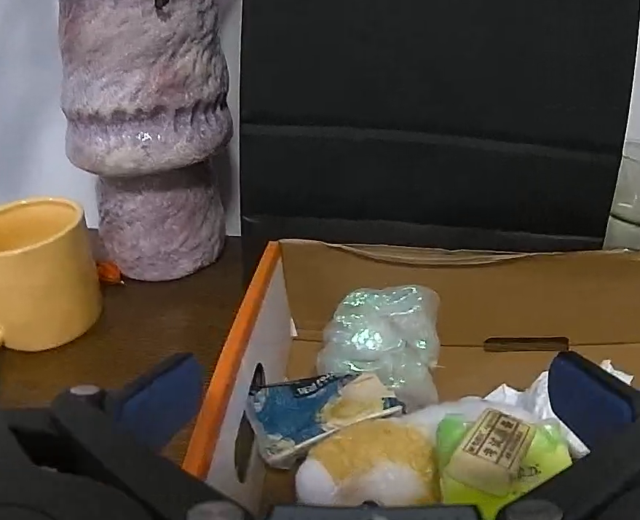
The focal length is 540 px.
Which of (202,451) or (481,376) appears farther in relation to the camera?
(481,376)

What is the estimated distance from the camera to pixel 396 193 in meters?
0.360

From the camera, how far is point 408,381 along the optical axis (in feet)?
0.890

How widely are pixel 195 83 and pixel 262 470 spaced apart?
0.256 meters

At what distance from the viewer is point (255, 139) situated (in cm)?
35.2

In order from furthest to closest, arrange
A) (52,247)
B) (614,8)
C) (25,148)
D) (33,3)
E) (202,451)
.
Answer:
(25,148)
(33,3)
(52,247)
(614,8)
(202,451)

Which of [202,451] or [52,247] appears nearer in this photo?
[202,451]

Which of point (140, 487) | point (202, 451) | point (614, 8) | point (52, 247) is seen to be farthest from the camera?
point (52, 247)

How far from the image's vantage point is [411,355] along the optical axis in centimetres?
27.8

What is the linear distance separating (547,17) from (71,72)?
0.322 m

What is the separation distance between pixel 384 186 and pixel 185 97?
15.1 centimetres

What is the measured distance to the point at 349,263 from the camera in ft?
1.066

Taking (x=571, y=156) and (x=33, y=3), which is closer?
(x=571, y=156)

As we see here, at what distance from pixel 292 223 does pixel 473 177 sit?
0.127m

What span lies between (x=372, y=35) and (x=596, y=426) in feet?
0.906

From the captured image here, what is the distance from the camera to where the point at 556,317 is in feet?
1.077

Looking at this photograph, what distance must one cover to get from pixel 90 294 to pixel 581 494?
36.3 centimetres

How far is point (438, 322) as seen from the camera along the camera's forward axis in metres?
0.338

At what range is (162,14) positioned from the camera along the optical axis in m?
0.324

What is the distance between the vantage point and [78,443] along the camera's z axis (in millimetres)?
79

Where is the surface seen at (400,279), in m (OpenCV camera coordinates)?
(0.049, 0.012, 0.327)

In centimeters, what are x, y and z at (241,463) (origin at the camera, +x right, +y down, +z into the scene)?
(-3.4, 8.6, 21.8)

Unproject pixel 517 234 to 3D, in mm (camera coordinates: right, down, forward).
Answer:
(135, -17, 356)
